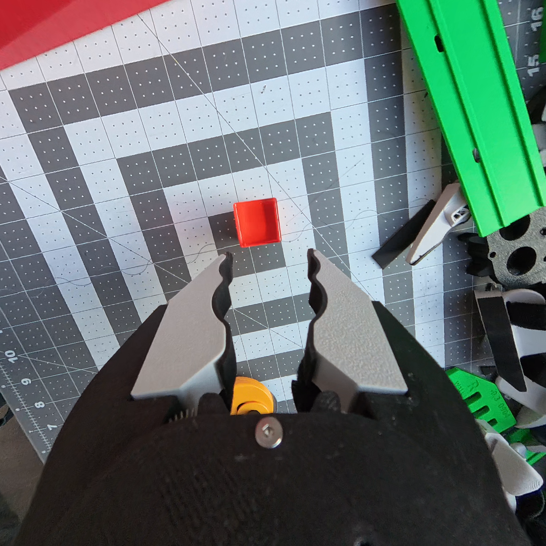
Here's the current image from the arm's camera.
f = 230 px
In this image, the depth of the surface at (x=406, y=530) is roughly 4 cm.
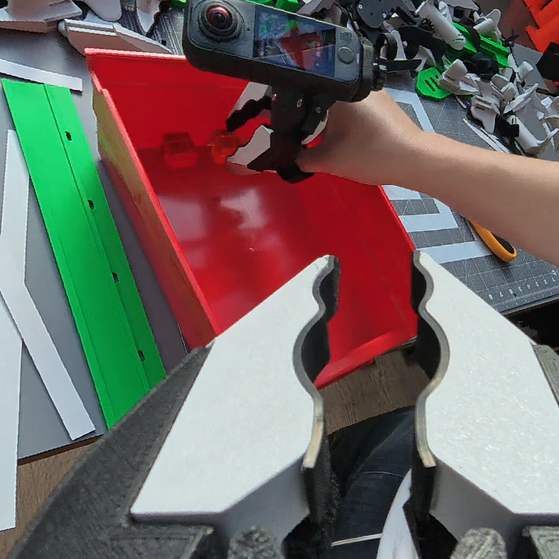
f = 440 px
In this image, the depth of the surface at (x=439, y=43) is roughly 74 cm.
